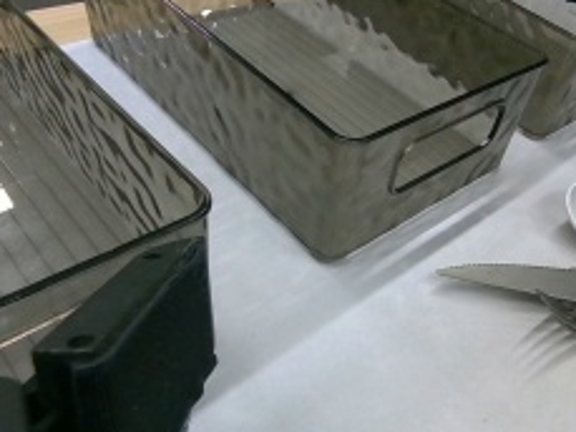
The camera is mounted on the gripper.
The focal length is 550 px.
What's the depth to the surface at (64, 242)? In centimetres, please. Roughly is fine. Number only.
27
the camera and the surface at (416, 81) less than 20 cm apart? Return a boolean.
false
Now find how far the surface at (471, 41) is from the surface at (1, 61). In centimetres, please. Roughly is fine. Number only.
27
